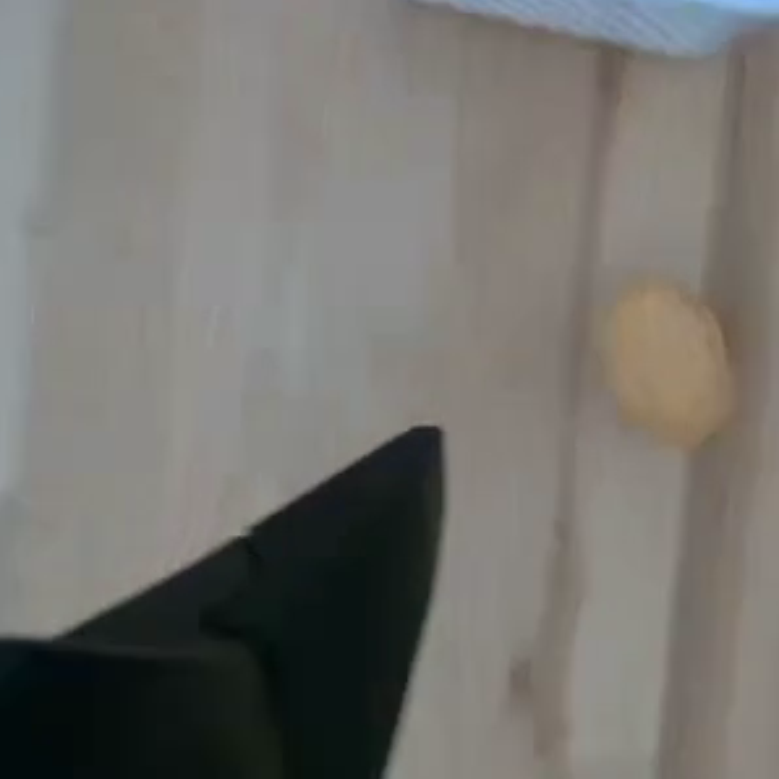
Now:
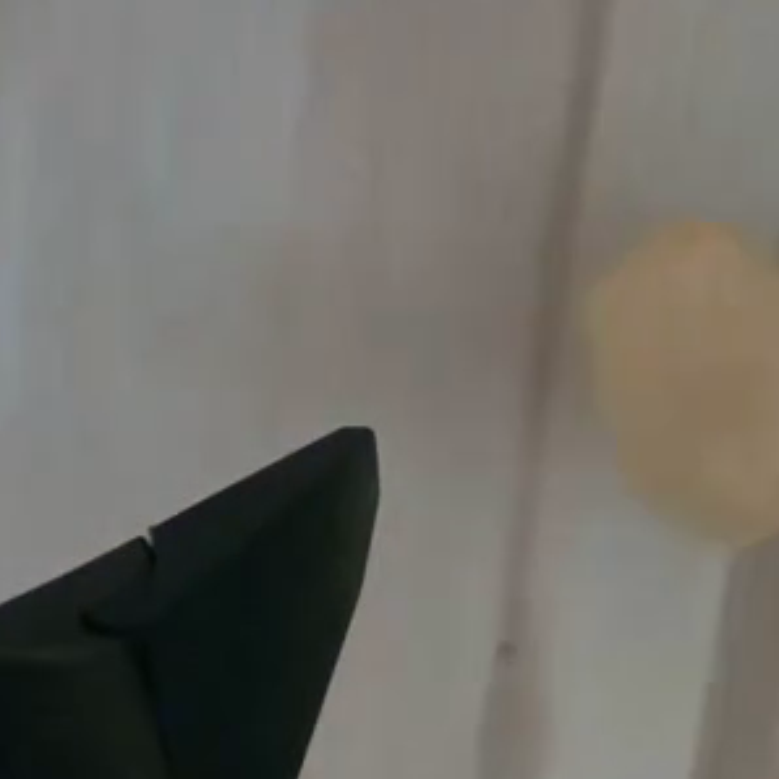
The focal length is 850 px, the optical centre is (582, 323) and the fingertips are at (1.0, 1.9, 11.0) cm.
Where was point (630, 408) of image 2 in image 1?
[623, 377]
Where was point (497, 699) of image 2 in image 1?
[555, 558]
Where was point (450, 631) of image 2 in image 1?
[527, 517]
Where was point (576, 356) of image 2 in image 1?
[592, 359]
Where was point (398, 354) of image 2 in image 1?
[496, 365]
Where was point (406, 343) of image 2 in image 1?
[500, 359]
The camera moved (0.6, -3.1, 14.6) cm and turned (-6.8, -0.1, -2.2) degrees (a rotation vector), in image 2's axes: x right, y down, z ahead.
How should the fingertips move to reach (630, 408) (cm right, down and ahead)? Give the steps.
Match in image 1: (623, 377)
Lens distortion: small
Without the rotation = (623, 377) rotated by (6.8, 0.1, 2.2) degrees = (624, 278)
Shift in y = 278 - 408 = -130 px
Pixels from centre = 278 - 323 = -45 px
Depth = (focal length * move down - pixels from centre * move ahead) / shift = (850 * (-3.1) - (-45) * 14.6) / (-130) = (-2635 - (-657)) / (-130) = -1978 / (-130) = 15.2 cm
Right of the camera = (x - centre x) * depth / focal length = (630 - 582) * 15.2 / 850 = 0.9 cm
Down from the camera = (y - centre y) * depth / focal length = (408 - 323) * 15.2 / 850 = 1.5 cm
From the fingertips = (right, down, depth) - fingertips = (0.9, 1.5, 15.2) - (1.0, 1.9, 11.0) = (-0.1, -0.4, 4.2) cm
Would closing now pinch that exact spot? no
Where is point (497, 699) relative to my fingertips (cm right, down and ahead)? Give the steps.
Match in image 1: (555, 558)
Lens distortion: small
Without the rotation = (555, 558) rotated by (6.8, 0.1, 2.2) degrees = (550, 451)
Shift in y = 451 - 699 = -248 px
Pixels from centre = 451 - 323 = 128 px
Depth = (focal length * move down - pixels from centre * move ahead) / shift = (850 * (-3.1) - 128 * 14.6) / (-248) = (-2635 - 1868.8) / (-248) = -4503.8 / (-248) = 18.2 cm
Right of the camera = (x - centre x) * depth / focal length = (497 - 582) * 18.2 / 850 = -1.8 cm
Down from the camera = (y - centre y) * depth / focal length = (699 - 323) * 18.2 / 850 = 8.1 cm
From the fingertips = (right, down, depth) - fingertips = (-1.8, 8.1, 18.2) - (1.0, 1.9, 11.0) = (-2.8, 6.2, 7.2) cm
Would closing now pinch that exact spot? no
